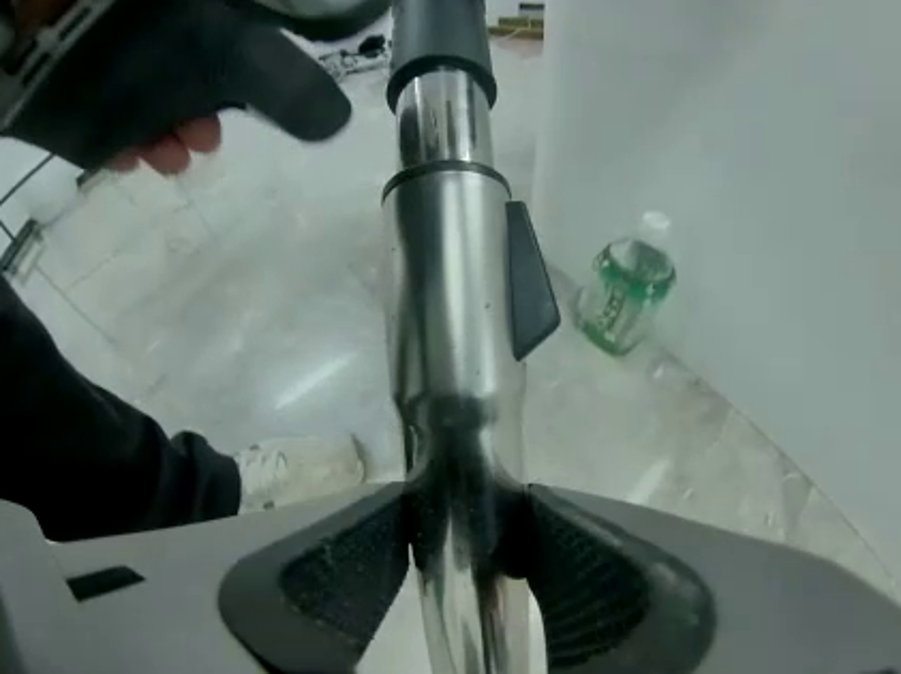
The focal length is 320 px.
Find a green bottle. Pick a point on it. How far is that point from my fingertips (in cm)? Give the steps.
Where the fingertips would meet: pixel (448, 482), depth ~ 10.7 cm
Green bottle: pixel (632, 294), depth ~ 36.6 cm
Forward = object depth - fingertip depth = 36.6 - 10.7 = 25.9 cm
Right of the fingertips ~ 20.3 cm
Down from the fingertips ~ -9.5 cm
Distance = sqrt(forward**2 + right**2 + down**2) = sqrt(25.9**2 + 20.3**2 + (-9.5)**2) = 34.3 cm
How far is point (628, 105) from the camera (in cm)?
32.5
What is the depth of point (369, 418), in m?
0.429
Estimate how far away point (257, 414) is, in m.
0.433
